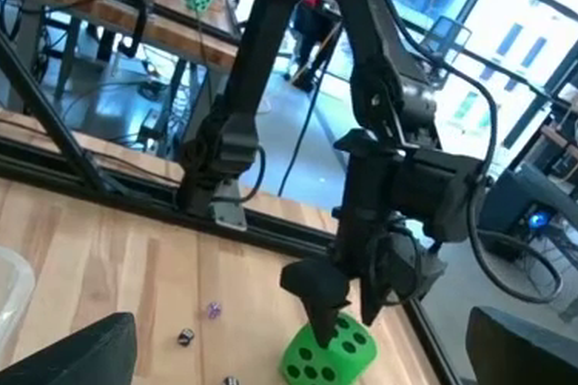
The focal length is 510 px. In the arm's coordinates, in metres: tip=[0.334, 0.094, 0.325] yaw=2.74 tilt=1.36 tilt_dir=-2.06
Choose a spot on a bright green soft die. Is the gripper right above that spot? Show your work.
Bright green soft die: pixel (322, 370)
Where the gripper would land: below the image
Gap right in the image ~ 0.162 m
Gap up in the image ~ 0.299 m
Image right, in the arm's axes = (cos(yaw), sin(yaw)) = (cos(2.74), sin(2.74)) = (-0.920, 0.391)
Image up, in the arm's axes = (-sin(yaw), cos(yaw)) = (-0.391, -0.920)
Move = gap right * image right + gap up * image up = 0.162 * (-0.920, 0.391) + 0.299 * (-0.391, -0.920) = (-0.266, -0.212) m
New position = tip + move = (0.334, 0.094) + (-0.266, -0.212) = (0.068, -0.118) m
Distance to move = sqrt((-0.266)**2 + (-0.212)**2) = 0.340 m
Lined up (within 0.02 m)? 0.340 >= 0.02, so no
